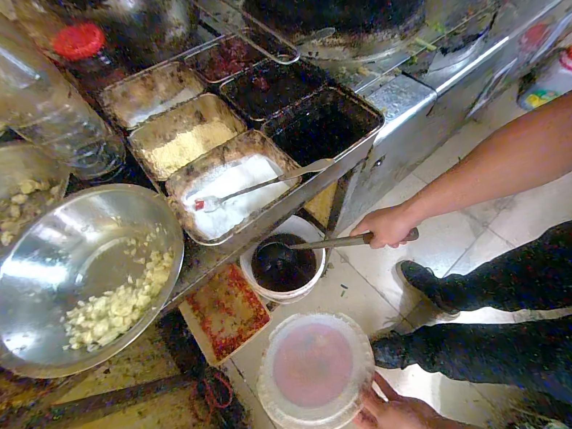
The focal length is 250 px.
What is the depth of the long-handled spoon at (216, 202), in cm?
30.5
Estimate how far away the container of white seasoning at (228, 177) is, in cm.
31.0
